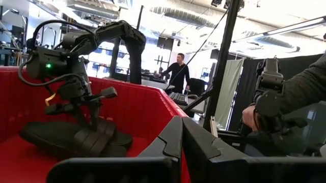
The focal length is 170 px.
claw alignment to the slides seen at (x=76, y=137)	left by 22.3 centimetres, down by 18.1 centimetres
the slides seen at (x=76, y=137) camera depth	39.7 centimetres
